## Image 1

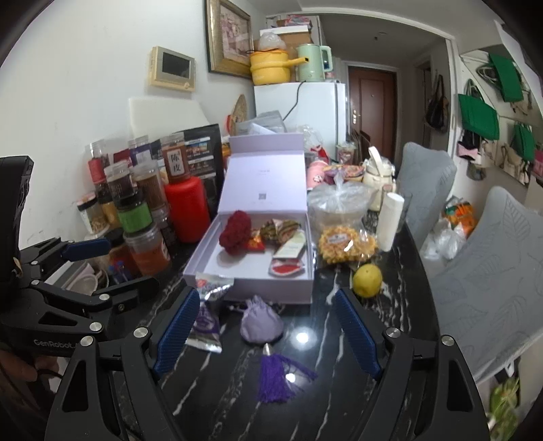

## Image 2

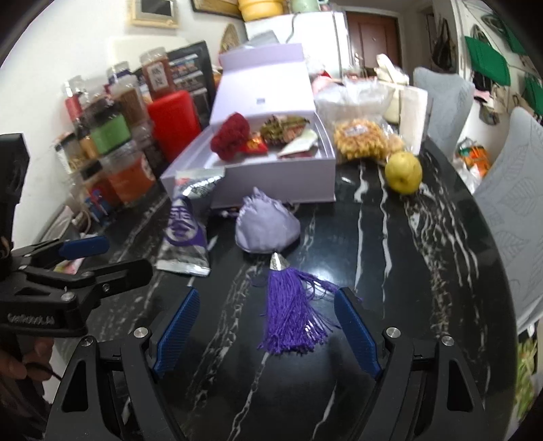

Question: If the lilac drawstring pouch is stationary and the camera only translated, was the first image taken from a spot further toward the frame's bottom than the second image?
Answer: no

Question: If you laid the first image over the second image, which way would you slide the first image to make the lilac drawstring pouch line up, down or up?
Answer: up

